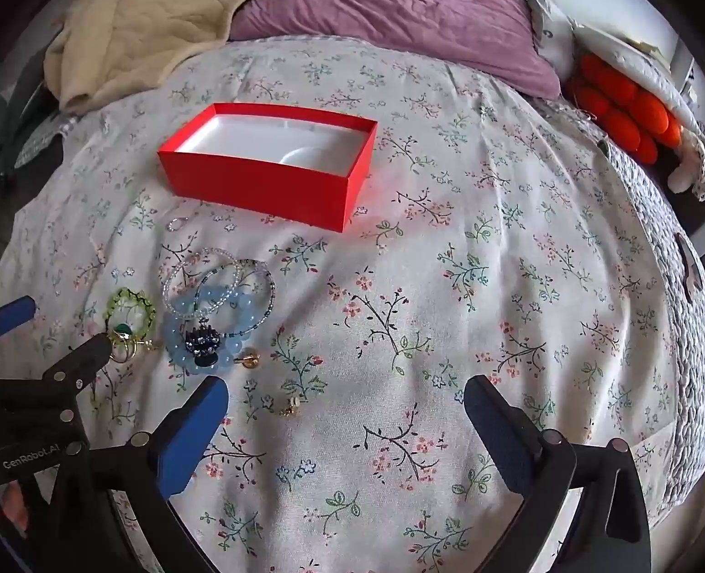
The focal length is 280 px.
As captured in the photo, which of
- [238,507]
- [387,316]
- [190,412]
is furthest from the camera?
[387,316]

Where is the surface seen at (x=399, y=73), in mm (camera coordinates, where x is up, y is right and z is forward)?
(331, 74, 339)

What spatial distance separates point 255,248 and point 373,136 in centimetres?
13.9

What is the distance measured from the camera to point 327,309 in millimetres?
189

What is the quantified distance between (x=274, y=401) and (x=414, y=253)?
0.15 metres

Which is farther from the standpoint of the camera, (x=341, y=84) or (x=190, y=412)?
(x=341, y=84)

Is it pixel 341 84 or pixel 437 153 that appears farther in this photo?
pixel 341 84

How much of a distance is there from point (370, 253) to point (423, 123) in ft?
0.73

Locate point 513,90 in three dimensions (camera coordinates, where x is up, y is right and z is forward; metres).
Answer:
(0.430, 0.348, 0.422)

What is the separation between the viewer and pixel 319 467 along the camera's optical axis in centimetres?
13.7

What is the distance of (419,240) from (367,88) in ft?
0.90

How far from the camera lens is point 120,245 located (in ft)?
0.63

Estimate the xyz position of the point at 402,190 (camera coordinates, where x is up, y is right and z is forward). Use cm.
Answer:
(9.2, 4.7, 25.4)

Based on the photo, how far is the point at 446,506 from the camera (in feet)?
0.43

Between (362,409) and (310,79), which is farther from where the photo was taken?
(310,79)

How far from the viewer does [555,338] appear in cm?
18.4

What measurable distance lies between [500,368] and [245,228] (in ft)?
0.74

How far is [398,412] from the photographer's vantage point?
15.8cm

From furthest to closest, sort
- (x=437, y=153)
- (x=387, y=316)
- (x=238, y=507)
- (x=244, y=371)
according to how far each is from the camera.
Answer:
1. (x=437, y=153)
2. (x=387, y=316)
3. (x=244, y=371)
4. (x=238, y=507)

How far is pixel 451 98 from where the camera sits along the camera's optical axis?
0.33m

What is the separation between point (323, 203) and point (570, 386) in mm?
242

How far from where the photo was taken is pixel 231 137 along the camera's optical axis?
0.23m

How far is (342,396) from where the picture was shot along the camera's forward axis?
161 mm
